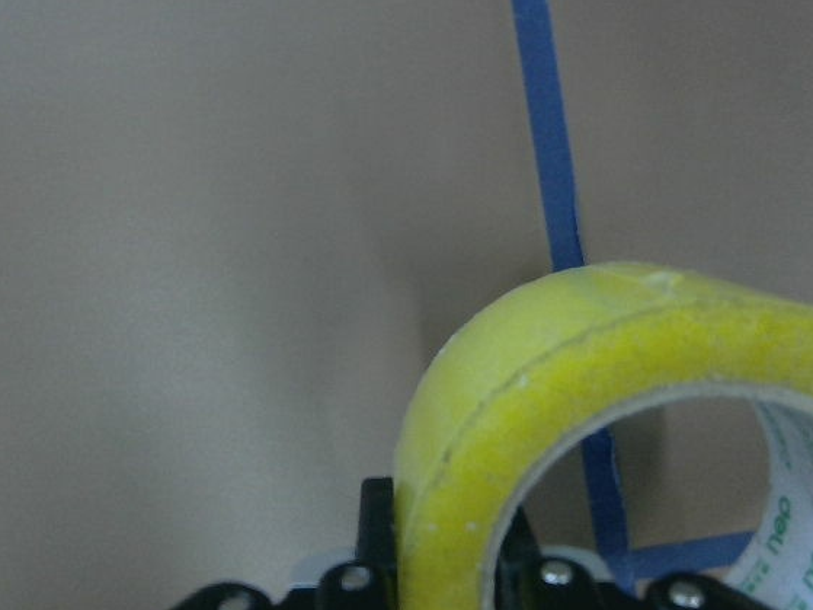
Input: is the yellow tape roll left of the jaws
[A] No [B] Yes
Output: A
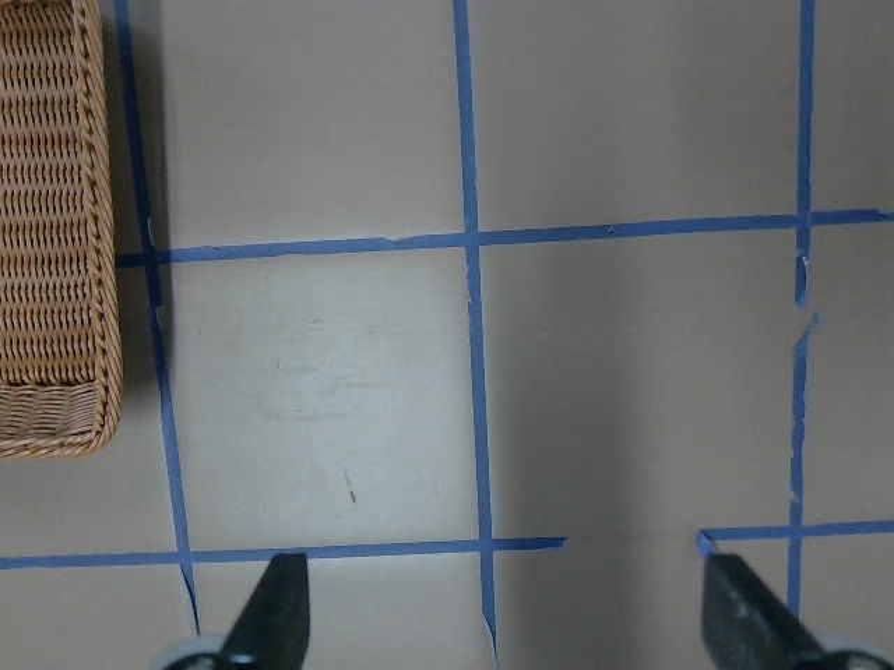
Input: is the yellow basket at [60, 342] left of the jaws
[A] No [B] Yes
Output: B
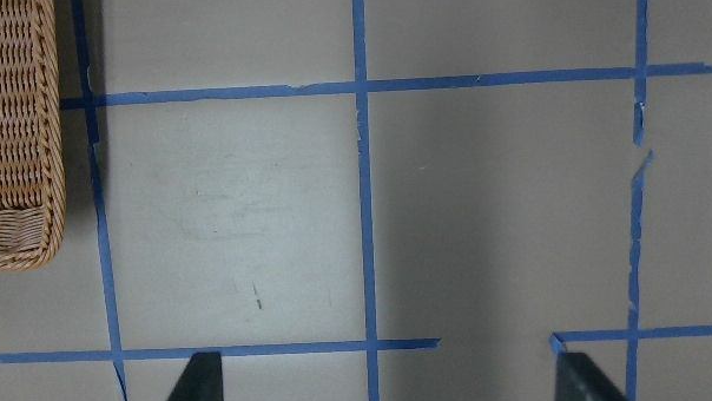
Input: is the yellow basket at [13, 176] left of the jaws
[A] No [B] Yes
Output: B
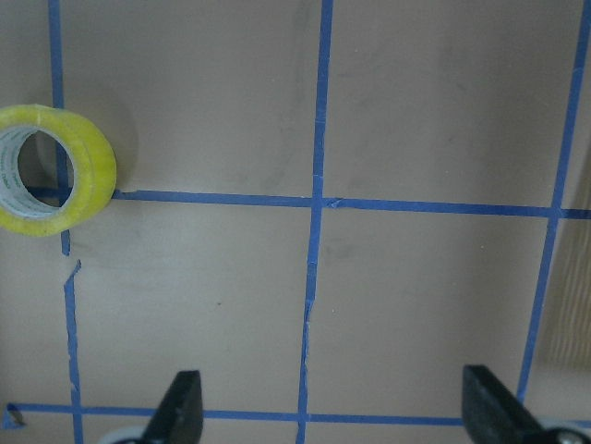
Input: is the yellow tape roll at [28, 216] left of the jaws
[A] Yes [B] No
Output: A
